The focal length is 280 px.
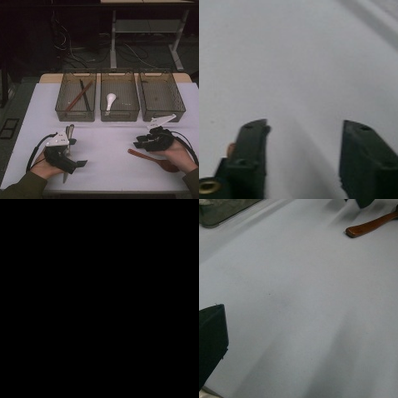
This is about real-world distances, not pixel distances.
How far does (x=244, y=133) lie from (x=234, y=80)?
0.082 metres

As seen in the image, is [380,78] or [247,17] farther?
[247,17]

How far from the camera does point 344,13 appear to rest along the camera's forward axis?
0.185m

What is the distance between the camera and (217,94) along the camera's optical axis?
0.534ft

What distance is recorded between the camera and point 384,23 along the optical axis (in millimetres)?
177

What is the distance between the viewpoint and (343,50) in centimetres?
16.9

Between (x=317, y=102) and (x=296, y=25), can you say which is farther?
(x=296, y=25)

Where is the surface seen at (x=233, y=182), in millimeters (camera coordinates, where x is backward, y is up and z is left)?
(-70, -21, 17)

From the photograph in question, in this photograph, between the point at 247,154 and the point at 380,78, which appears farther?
the point at 380,78

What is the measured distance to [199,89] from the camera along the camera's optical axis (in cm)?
16.7

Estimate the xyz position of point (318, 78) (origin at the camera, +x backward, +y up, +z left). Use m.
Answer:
(-0.161, 0.012, -0.011)

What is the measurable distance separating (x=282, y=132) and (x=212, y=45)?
81mm

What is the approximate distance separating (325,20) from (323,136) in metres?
0.081

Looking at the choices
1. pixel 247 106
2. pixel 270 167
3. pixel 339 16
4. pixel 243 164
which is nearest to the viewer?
pixel 243 164

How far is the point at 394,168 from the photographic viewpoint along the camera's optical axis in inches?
2.77

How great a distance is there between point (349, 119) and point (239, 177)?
0.086 meters

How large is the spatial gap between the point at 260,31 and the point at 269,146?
8.2cm

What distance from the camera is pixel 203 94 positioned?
16.4cm

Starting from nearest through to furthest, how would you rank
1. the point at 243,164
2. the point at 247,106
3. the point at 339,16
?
the point at 243,164, the point at 247,106, the point at 339,16

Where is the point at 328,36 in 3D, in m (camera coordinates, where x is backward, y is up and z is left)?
(-0.177, 0.038, -0.018)

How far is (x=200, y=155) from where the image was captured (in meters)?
0.143

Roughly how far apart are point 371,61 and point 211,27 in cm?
10.9

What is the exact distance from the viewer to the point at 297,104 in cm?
15.4
